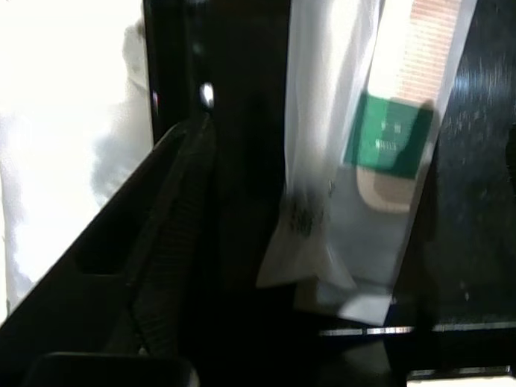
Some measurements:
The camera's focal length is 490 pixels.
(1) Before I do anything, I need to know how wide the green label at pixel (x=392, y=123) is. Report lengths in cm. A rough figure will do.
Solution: 3 cm.
